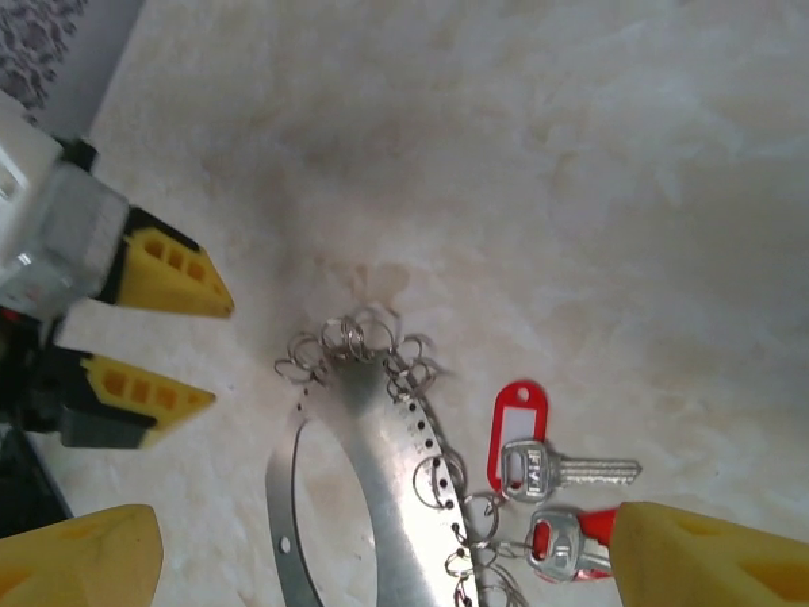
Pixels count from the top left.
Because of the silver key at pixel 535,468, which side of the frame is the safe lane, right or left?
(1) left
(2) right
(1) left
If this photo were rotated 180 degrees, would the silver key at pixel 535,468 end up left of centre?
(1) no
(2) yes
(2) yes
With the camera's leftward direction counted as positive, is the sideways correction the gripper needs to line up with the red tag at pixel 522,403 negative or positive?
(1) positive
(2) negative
(2) negative
